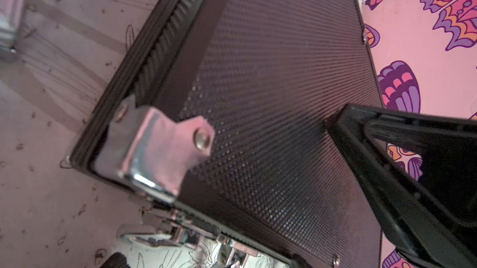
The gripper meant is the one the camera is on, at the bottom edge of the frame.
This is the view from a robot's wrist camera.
### to reach the large dark-grey ribbed case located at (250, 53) do the jaws go right? Write 1 for yes and 0 for no.
1

